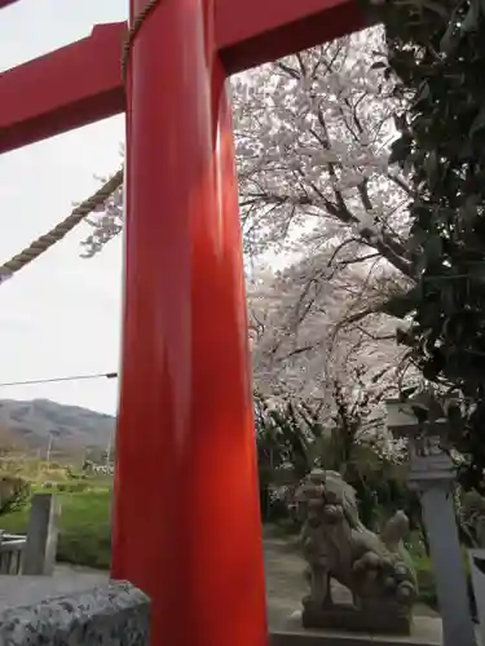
How wide does the stone komainu statue seen at (353,561) measure? Answer: 0.71 metres.
Measure longest side of the carved stone base seen at (358,616). Answer: 0.60 metres.
